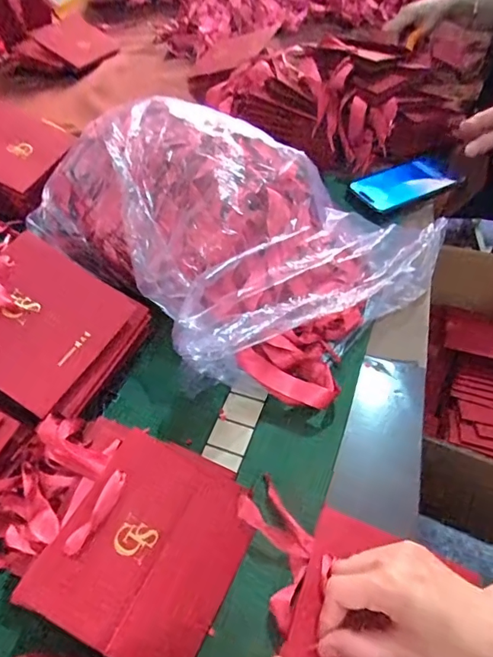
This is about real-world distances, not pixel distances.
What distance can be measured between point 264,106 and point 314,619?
1.997ft

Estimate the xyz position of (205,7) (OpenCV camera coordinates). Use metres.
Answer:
(-0.091, -0.716, 1.022)

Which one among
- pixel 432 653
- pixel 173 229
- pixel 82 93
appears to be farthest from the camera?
pixel 82 93

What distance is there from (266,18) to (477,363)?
0.87m

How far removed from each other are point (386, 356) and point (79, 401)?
1.051 feet

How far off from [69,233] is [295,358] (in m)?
0.32

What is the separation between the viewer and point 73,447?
0.38 meters

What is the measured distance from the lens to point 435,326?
2.522ft

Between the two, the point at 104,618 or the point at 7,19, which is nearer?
the point at 104,618

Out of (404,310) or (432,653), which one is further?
(404,310)

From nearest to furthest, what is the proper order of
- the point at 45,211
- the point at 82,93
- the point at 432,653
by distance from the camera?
the point at 432,653 < the point at 45,211 < the point at 82,93

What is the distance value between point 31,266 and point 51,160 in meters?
0.31

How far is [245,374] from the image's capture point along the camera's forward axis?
45.0cm

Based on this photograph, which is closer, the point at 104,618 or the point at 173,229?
the point at 104,618

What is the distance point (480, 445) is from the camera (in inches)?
25.78

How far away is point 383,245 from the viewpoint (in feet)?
1.60

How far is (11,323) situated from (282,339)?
0.853 ft

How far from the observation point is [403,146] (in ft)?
2.19

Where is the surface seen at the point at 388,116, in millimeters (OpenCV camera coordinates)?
(196, -294, 633)

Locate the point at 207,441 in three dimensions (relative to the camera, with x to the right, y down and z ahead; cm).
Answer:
(-4.0, 11.3, 46.0)

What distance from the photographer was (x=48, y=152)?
0.68 metres

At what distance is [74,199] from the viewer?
21.70 inches

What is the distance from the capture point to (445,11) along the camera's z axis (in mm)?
858
